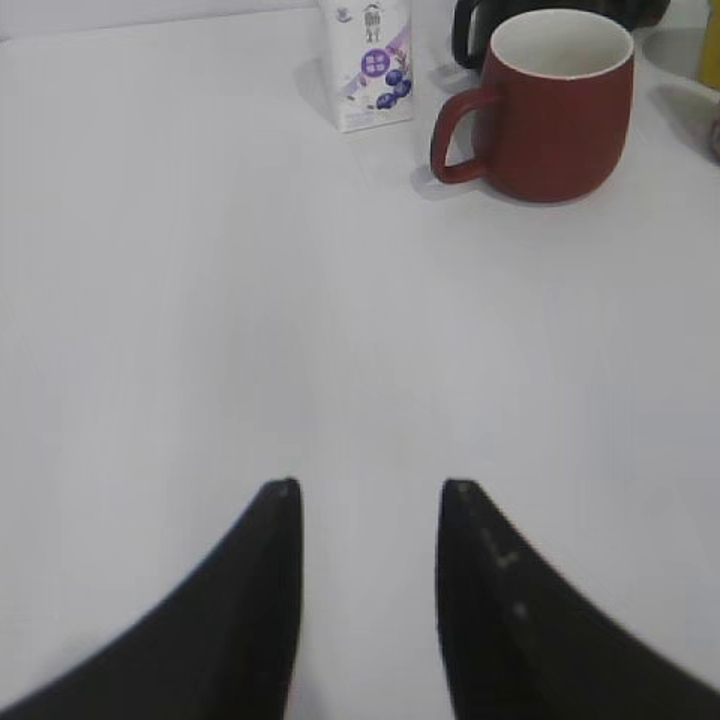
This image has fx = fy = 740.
**How far off is the red cup from the hand's fingertips? Use mm.**
about 335 millimetres

